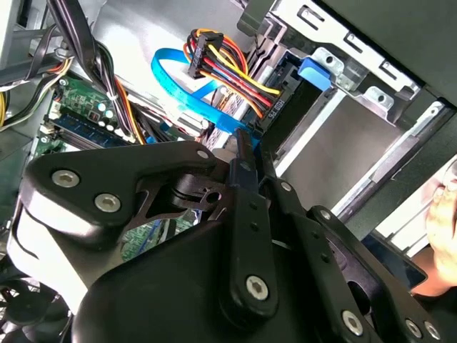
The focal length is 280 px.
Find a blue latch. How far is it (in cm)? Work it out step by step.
Location: (311, 71)
Edges: (301, 64), (331, 84)
Size in the image = sqrt((331 - 301)^2 + (84 - 64)^2) = 36 px
Physical size: about 1.8 cm
Distance from the camera = focal length * physical size / size in the image = 280 * 1.8 / 36 = 14.0 cm
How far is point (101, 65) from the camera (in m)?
0.21
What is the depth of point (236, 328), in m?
0.06
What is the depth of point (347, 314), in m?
0.07
